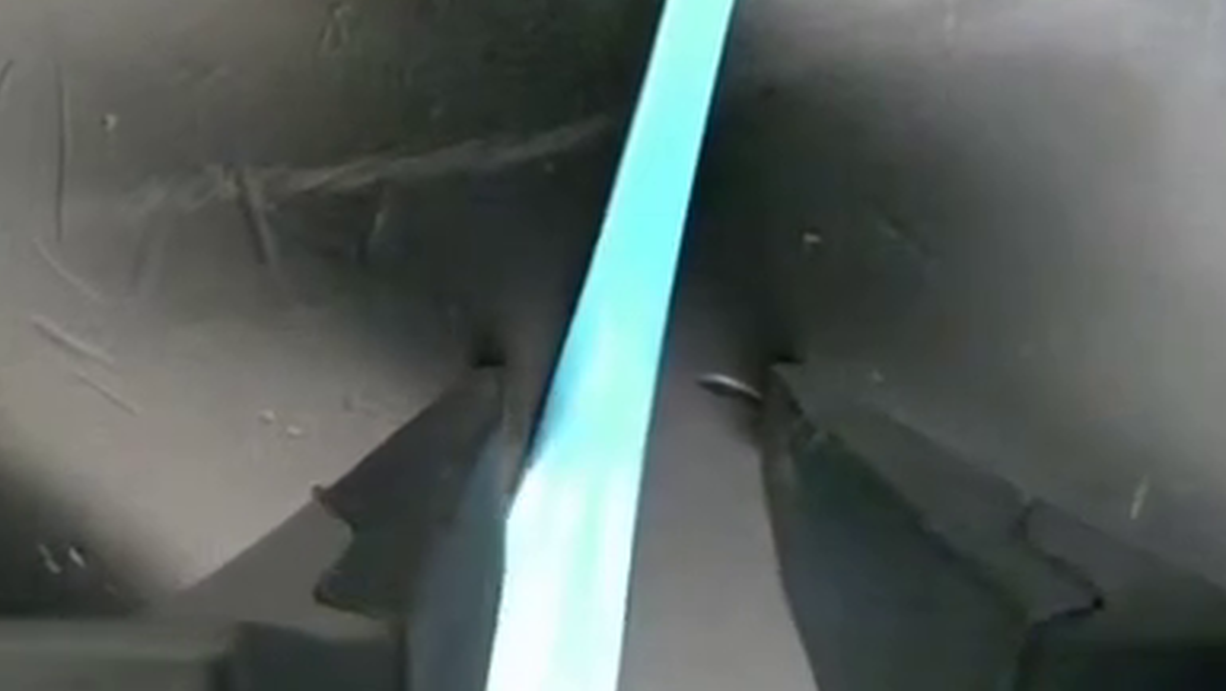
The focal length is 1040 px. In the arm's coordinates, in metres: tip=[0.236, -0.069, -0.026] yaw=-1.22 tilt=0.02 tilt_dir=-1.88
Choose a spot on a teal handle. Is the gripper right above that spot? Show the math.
Teal handle: pixel (552, 676)
Where the gripper would land: (632, 405)
Error right in the picture ≈ -0.009 m
Error up in the picture ≈ -0.020 m
Picture right, in the arm's axes = (cos(yaw), sin(yaw)) = (cos(-1.22), sin(-1.22)) = (0.344, -0.939)
Picture up, in the arm's axes = (-sin(yaw), cos(yaw)) = (0.939, 0.344)
Move = error right × picture right + error up × picture up = -0.009 × (0.344, -0.939) + (-0.020) × (0.939, 0.344) = (-0.022, 0.002) m
Goal = tip + move = (0.236, -0.069) + (-0.022, 0.002) = (0.214, -0.067) m
Length of the move = √((-0.022)² + 0.002²) = 0.022 m
Lined up (within 0.02 m)? 0.022 ≥ 0.02, so no
